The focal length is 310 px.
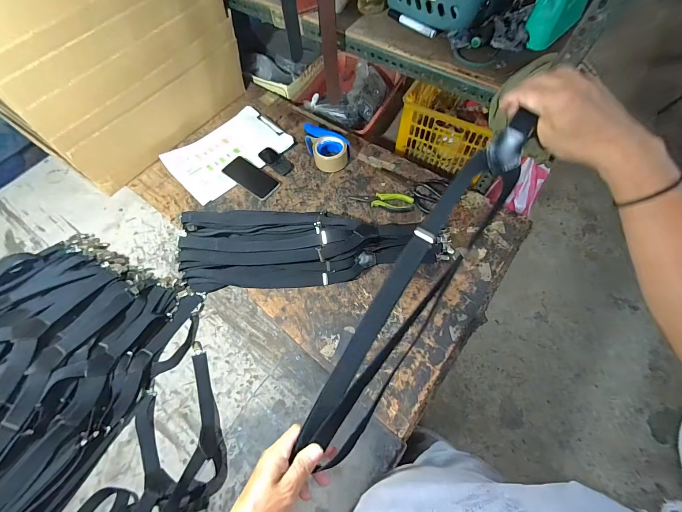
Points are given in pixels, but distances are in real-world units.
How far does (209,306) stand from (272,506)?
1.526 ft

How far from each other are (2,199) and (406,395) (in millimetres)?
1153

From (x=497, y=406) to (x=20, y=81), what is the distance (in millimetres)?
1653

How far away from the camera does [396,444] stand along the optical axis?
56.3 centimetres

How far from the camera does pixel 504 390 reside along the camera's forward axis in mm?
1304

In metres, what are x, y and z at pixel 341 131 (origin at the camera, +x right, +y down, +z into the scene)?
(0.001, -0.374, 0.927)

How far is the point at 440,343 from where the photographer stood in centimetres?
64.2

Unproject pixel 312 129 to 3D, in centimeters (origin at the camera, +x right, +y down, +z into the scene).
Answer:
(-8.3, -36.2, 88.8)

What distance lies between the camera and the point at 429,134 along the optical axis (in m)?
0.892

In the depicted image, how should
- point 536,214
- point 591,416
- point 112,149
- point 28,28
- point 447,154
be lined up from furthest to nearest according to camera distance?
point 536,214
point 591,416
point 447,154
point 112,149
point 28,28

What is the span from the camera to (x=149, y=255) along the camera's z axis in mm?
773

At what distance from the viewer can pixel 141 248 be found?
30.83 inches

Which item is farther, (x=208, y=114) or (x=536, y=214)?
(x=536, y=214)

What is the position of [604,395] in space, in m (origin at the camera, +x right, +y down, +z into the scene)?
(1.078, 0.570, 1.266)

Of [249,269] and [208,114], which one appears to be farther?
[208,114]

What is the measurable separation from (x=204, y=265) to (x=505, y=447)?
1306 millimetres

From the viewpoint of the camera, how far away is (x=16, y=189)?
856 mm

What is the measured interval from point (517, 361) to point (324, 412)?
1228 mm

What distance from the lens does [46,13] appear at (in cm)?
54.3

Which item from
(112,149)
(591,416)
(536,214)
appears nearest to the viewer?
(112,149)

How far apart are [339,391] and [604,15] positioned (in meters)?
0.616

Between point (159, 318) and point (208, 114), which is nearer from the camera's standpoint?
point (159, 318)

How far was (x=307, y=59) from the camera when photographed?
1.098m
